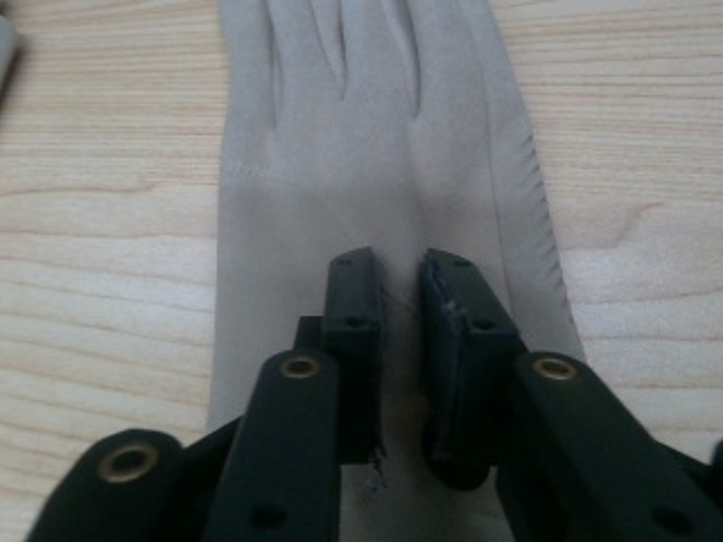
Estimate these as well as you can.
The camera sees pixel (599,75) at a depth of 5.8 inches.
The distance from the camera to pixel (23,283) is 5.2 inches.
Depth comparison of pixel (414,427) and pixel (50,165): the farther is pixel (50,165).
The distance from the camera to pixel (719,141) comes out to 5.3 inches.
In the real scene, pixel (23,283) and pixel (263,77) are separated by 3.4 inches, point to point.
